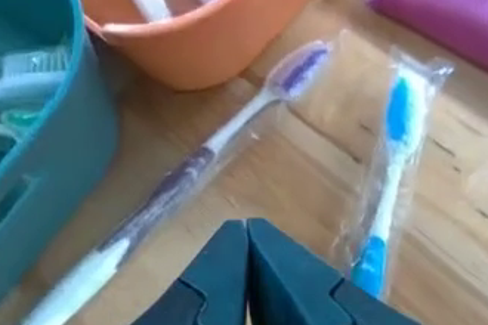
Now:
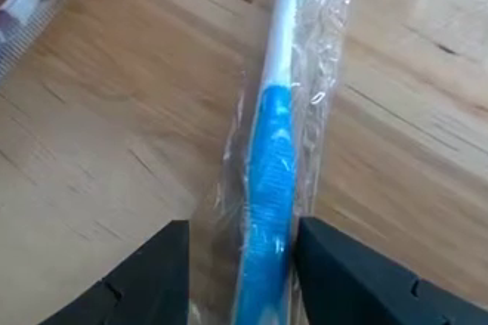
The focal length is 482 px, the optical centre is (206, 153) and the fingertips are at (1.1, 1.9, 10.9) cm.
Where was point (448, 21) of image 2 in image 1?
out of view
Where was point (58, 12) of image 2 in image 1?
[239, 152]
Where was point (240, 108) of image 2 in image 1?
[341, 228]
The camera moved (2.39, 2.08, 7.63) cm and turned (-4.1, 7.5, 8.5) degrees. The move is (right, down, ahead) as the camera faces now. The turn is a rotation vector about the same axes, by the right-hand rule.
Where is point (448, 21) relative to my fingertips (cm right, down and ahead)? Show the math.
Match in image 1: out of view, so can't triangulate
Depth ≈ 11.5 cm
Right of the camera = (x - centre x) · depth / focal length = (448 - 206) · 11.5 / 482 = 5.8 cm
Down from the camera = (y - centre y) · depth / focal length = (21 - 153) · 11.5 / 482 = -3.1 cm
From the fingertips = (right, down, depth) - fingertips = (5.8, -3.1, 11.5) - (1.1, 1.9, 10.9) = (4.7, -5.0, 0.6) cm
If I closed now, would that point be between the fingertips? no
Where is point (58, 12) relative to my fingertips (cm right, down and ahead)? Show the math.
Match in image 1: (239, 152)
Lens distortion: small
With the camera's turn undone = (239, 152) rotated by (4.1, -7.5, -8.5) degrees = (173, 117)
Shift in x = 173 - 58 = 115 px
Pixels from centre = 173 - 206 = -33 px
Depth = (focal length · move right - pixels from centre · move ahead) / shift = (482 · 2.39 - (-33) · 7.63) / 115 = (1151.98 - (-251.79)) / 115 = 1403.77 / 115 = 12.2 cm
Right of the camera = (x - centre x) · depth / focal length = (58 - 206) · 12.2 / 482 = -3.7 cm
Down from the camera = (y - centre y) · depth / focal length = (12 - 153) · 12.2 / 482 = -3.6 cm
From the fingertips = (right, down, depth) - fingertips = (-3.7, -3.6, 12.2) - (1.1, 1.9, 10.9) = (-4.8, -5.5, 1.3) cm
If I closed now, would that point be between the fingertips? no
